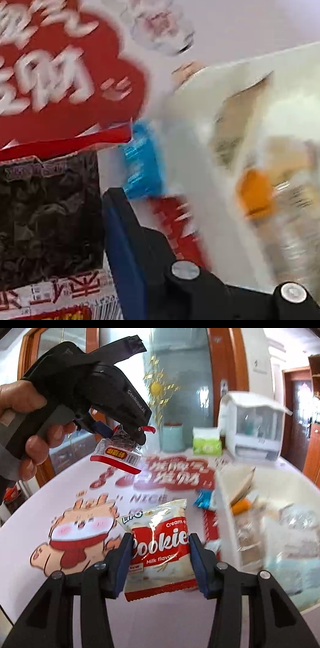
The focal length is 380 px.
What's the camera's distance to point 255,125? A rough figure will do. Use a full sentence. From the viewpoint of this photo, point 255,125 is 31cm away.
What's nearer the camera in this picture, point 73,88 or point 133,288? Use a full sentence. Between point 73,88 and point 133,288, the one closer to the camera is point 133,288.
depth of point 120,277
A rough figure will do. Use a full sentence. The depth of point 120,277 is 10cm.
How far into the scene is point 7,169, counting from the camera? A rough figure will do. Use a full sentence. The distance between the lens and point 7,169 is 10cm.
